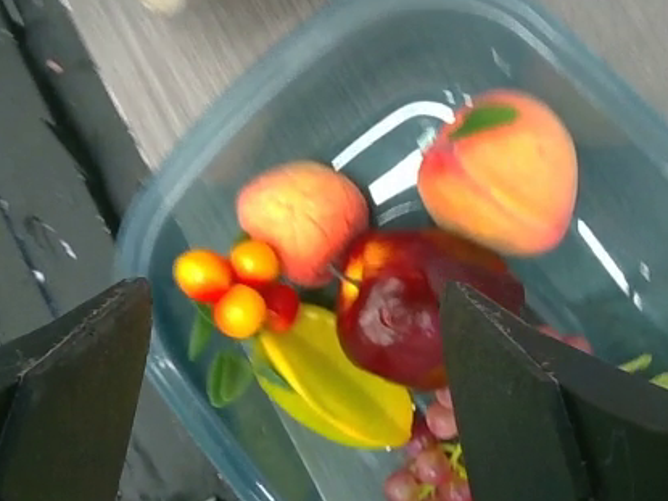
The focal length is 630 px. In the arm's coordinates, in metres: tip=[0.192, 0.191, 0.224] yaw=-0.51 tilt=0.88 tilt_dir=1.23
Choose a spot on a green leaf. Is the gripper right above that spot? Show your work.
Green leaf: pixel (230, 372)
Where the gripper would land: (358, 256)
Gap right in the picture ≈ -0.067 m
Gap up in the picture ≈ -0.061 m
Picture right, in the arm's axes = (cos(yaw), sin(yaw)) = (cos(-0.51), sin(-0.51)) = (0.873, -0.488)
Picture up, in the arm's axes = (-sin(yaw), cos(yaw)) = (0.488, 0.873)
Move = gap right × picture right + gap up × picture up = -0.067 × (0.873, -0.488) + (-0.061) × (0.488, 0.873) = (-0.088, -0.021) m
New position = tip + move = (0.192, 0.191) + (-0.088, -0.021) = (0.104, 0.170) m
Distance to move = √((-0.088)² + (-0.021)²) = 0.090 m
Lined up (within 0.02 m)? 0.090 ≥ 0.02, so no
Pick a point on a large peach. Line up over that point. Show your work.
Large peach: pixel (496, 184)
Where the gripper would land: (358, 256)
Gap right in the picture ≈ 0.061 m
Gap up in the picture ≈ 0.034 m
Picture right, in the arm's axes = (cos(yaw), sin(yaw)) = (cos(-0.51), sin(-0.51)) = (0.873, -0.488)
Picture up, in the arm's axes = (-sin(yaw), cos(yaw)) = (0.488, 0.873)
Move = gap right × picture right + gap up × picture up = 0.061 × (0.873, -0.488) + 0.034 × (0.488, 0.873) = (0.070, 0.000) m
New position = tip + move = (0.192, 0.191) + (0.070, 0.000) = (0.262, 0.191) m
Distance to move = √(0.070² + 0.000²) = 0.070 m
Lined up before moving (within 0.02 m)? 0.070 ≥ 0.02, so no
